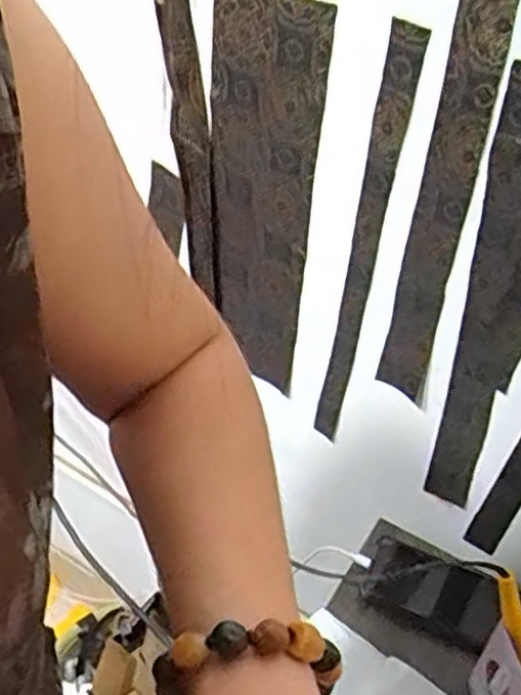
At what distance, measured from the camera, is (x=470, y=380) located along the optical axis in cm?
65.6

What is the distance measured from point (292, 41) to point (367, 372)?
318 millimetres

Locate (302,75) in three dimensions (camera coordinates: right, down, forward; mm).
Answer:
(35, -223, 592)

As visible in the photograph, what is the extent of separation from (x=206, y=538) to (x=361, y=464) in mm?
492

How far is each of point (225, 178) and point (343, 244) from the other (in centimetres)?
13.3

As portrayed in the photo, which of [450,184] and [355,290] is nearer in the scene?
[450,184]

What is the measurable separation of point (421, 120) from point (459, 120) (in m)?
0.032

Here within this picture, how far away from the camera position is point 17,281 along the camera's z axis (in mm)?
247

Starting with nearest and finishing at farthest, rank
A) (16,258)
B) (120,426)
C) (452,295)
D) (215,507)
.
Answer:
(16,258) → (215,507) → (120,426) → (452,295)

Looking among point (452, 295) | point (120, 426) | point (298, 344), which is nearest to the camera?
point (120, 426)

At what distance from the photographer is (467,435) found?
2.261 ft

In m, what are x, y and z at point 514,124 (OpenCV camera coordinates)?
(0.184, -0.162, 0.515)

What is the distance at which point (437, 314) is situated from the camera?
2.104 ft

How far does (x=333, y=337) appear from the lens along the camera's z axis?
729mm

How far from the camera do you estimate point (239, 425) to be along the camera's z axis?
37.2cm

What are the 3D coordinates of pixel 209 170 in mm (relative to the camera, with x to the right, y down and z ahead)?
(-49, -171, 704)

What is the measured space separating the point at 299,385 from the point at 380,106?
0.319 m

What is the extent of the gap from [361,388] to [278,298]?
4.96 inches

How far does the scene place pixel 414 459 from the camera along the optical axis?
2.437 ft

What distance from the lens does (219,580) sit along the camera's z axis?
301 mm

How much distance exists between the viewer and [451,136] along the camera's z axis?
0.543 metres

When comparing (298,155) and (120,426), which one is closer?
(120,426)

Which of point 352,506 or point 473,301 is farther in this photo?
point 352,506
